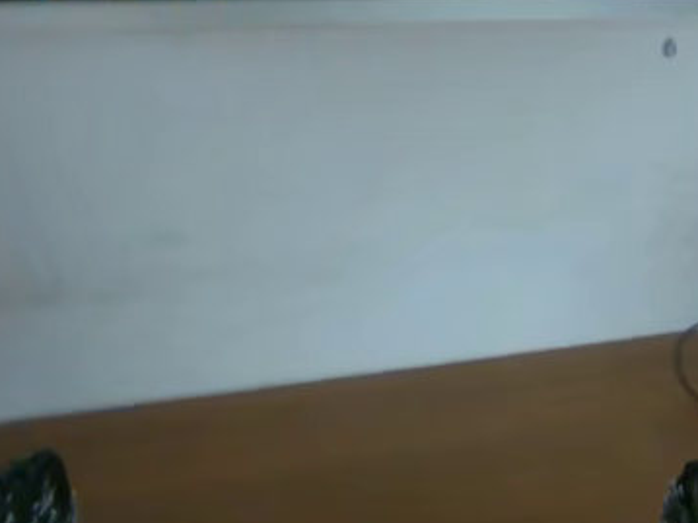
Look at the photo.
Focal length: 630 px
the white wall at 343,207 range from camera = 0.64 m.
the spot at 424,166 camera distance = 0.64 m.
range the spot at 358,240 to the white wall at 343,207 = 0.04 m.
